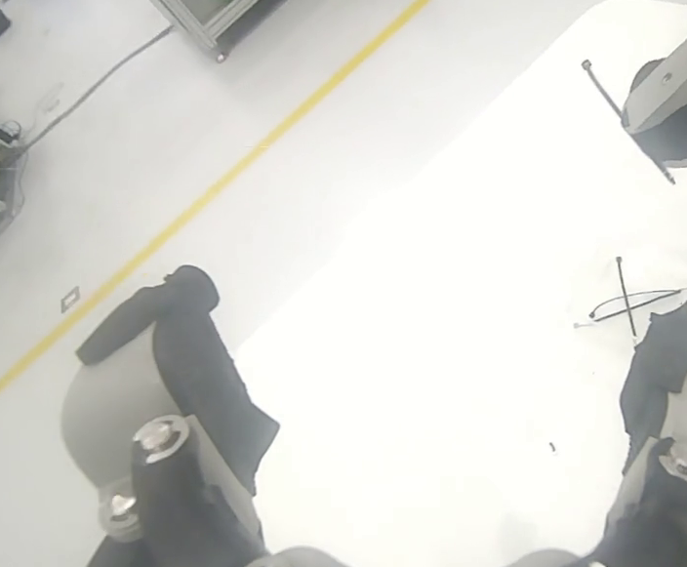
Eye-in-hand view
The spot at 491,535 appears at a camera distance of 1.1 ft.
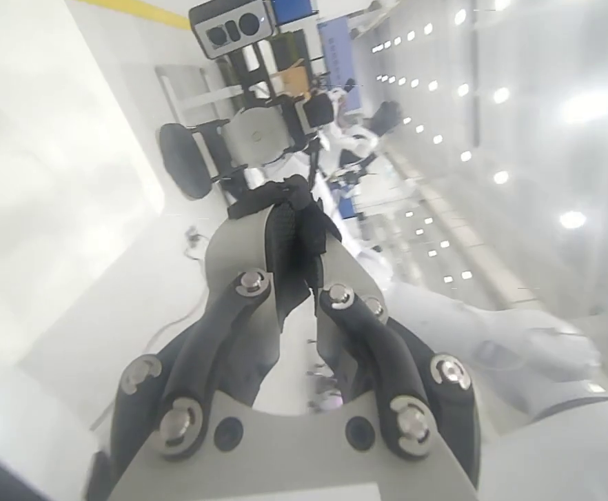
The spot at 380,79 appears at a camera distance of 25.0 ft.
